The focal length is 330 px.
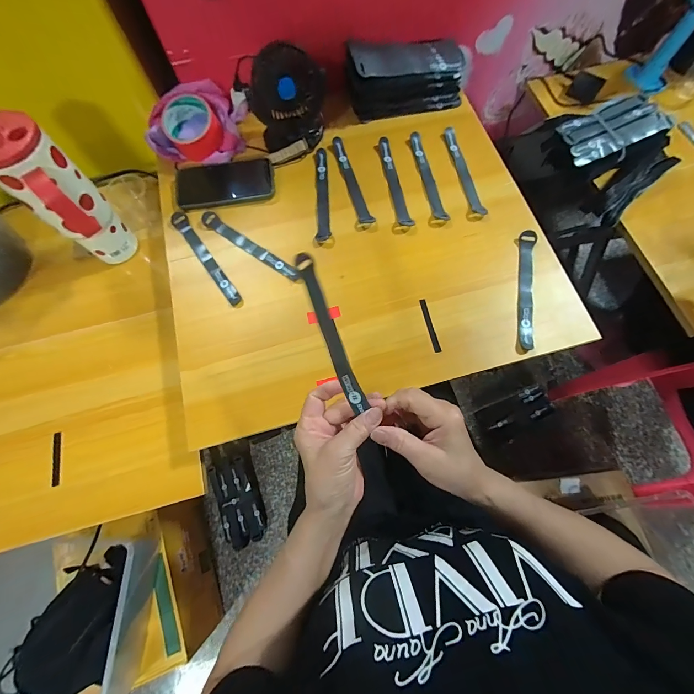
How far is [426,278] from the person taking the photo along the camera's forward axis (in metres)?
0.511

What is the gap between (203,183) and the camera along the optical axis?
2.546ft

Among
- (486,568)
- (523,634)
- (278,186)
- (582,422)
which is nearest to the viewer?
(523,634)

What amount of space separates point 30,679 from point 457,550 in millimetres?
729

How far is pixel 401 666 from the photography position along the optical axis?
21.6 cm

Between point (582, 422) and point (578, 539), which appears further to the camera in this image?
point (582, 422)

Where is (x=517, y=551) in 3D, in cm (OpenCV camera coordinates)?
(14.9, 17.9, 28.6)

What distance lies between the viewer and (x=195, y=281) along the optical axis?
1.684ft

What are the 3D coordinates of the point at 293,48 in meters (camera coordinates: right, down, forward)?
(-0.081, -0.451, 0.495)

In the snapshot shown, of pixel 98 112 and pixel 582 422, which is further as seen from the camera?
pixel 582 422

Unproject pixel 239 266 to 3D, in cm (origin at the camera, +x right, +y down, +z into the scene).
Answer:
(-17.0, -12.7, 51.7)

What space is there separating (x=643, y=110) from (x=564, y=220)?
0.606m

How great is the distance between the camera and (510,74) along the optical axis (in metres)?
0.712

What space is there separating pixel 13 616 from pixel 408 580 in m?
0.863

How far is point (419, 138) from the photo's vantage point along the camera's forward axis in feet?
1.963

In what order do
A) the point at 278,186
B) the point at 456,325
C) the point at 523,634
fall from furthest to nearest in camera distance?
the point at 278,186 > the point at 456,325 > the point at 523,634

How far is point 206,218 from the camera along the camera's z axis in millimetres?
543

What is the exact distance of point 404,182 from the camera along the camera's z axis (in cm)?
57.0

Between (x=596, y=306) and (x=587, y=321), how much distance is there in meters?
0.823

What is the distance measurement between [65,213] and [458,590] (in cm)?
60.2

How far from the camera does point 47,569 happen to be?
70.4cm

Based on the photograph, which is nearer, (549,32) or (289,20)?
(289,20)

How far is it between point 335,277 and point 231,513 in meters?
0.727
